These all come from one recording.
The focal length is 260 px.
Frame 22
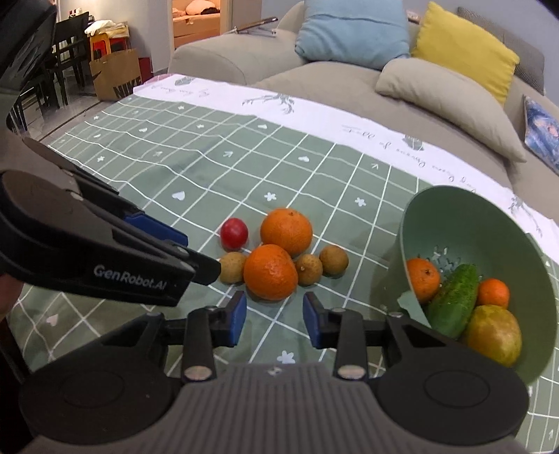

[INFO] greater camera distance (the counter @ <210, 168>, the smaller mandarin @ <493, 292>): counter
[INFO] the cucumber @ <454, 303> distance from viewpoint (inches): 6.1
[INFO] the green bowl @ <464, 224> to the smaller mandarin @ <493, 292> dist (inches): 3.2
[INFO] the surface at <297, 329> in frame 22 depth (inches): 7.9
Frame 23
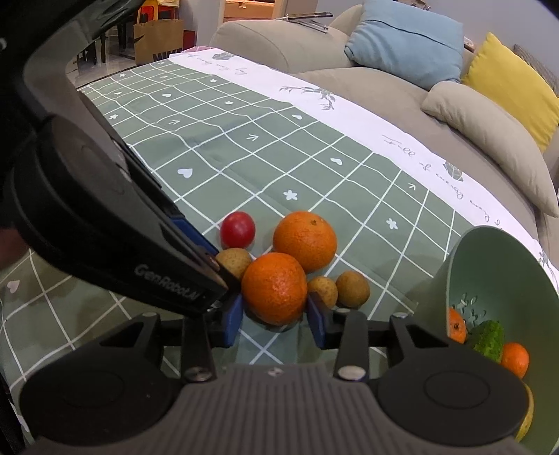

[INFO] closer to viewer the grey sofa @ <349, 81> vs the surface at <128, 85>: surface at <128, 85>
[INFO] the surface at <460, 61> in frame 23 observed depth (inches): 24.1
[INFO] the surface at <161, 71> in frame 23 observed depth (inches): 16.7
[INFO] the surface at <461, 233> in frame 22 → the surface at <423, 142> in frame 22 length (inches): 11.6
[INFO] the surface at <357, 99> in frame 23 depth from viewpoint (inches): 18.6
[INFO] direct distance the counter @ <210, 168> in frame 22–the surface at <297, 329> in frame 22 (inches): 9.0
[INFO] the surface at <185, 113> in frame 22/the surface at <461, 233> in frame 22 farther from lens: surface at <185, 113> in frame 22
